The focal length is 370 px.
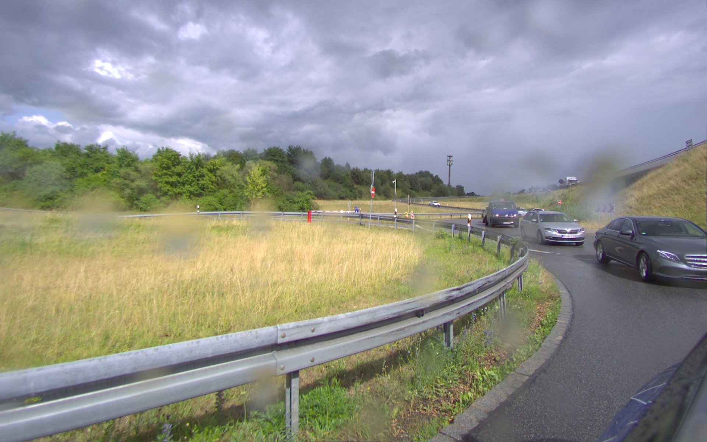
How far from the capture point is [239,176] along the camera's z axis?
51.6 m

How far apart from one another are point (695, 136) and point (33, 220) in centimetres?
5241

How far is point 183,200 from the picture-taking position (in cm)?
4865

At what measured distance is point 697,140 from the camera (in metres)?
31.0

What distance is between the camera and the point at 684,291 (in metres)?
7.37

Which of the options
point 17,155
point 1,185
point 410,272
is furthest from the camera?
point 17,155

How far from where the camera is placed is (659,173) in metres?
30.2

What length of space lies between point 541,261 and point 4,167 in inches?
2723

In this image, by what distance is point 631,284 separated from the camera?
26.0ft

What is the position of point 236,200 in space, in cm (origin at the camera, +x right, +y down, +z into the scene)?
(-1558, -212, 5093)

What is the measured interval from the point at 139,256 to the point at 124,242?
5.27m

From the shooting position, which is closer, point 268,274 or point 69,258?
point 268,274

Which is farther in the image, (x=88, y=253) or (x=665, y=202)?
(x=665, y=202)

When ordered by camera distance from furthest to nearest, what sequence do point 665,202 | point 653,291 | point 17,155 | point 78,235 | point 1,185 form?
point 17,155, point 1,185, point 665,202, point 78,235, point 653,291

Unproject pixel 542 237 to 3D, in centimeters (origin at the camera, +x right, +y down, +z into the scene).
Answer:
(868, 86, 1634)

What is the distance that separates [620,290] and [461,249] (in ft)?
23.0

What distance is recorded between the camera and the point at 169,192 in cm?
4848

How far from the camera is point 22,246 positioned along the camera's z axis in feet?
51.6

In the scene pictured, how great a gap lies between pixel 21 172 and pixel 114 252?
50.1m

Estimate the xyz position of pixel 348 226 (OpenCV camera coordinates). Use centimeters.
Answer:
(0, 65, 2569)

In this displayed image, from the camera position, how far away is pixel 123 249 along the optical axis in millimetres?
17030

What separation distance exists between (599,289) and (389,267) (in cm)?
470

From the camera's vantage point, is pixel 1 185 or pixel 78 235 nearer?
pixel 78 235
